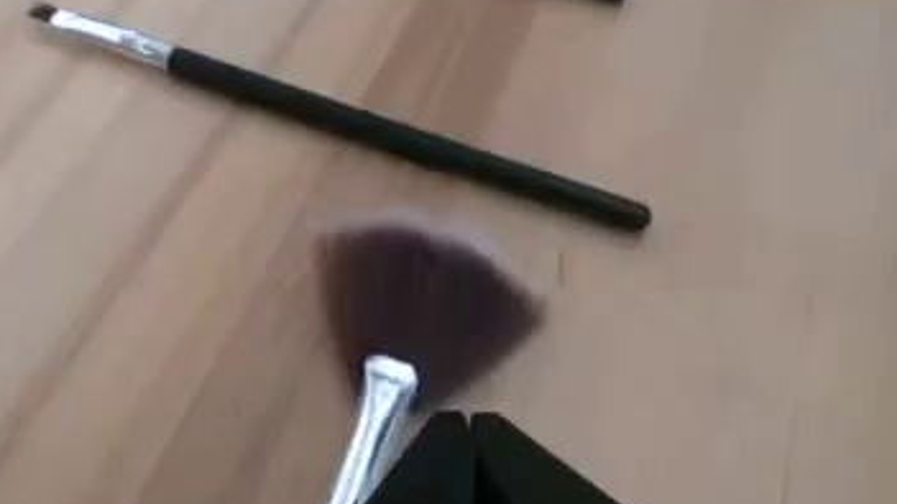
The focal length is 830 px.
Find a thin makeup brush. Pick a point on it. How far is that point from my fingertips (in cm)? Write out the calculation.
Where the fingertips would meet: at (471, 456), depth: about 11.0 cm
Thin makeup brush: at (435, 152), depth: about 16.4 cm
Forward = object depth - fingertip depth = 16.4 - 11.0 = 5.4 cm
Right of the fingertips: about -0.2 cm
Down from the fingertips: about -5.1 cm
Total distance = sqrt(forward^2 + right^2 + down^2) = sqrt(5.4^2 + (-0.2)^2 + (-5.1)^2) = 7.4 cm
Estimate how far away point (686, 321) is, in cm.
14.9
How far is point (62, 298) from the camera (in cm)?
14.4
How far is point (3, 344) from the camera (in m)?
0.139
